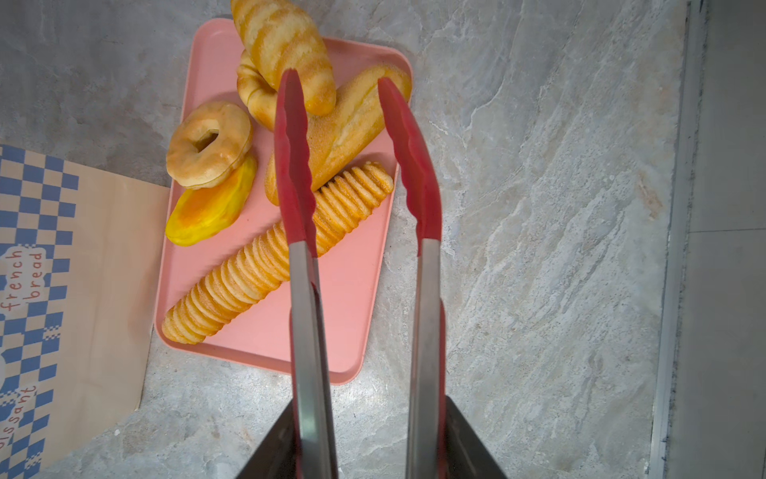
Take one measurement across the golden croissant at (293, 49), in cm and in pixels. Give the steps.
Real span ≈ 6.7 cm
Edge pixels: (254, 68), (320, 37)
Span in the image = √((320 − 254)² + (68 − 37)²) = 73 px
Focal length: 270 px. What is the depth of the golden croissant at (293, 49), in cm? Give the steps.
Distance from the camera = focal length × real span / span in the image = 270 × 6.7 / 73 = 24.8 cm
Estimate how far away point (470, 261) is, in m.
0.33
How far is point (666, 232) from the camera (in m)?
0.32
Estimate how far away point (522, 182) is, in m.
0.32
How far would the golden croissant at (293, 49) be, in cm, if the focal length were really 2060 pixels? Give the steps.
Distance from the camera = focal length × real span / span in the image = 2060 × 6.7 / 73 = 189.1 cm
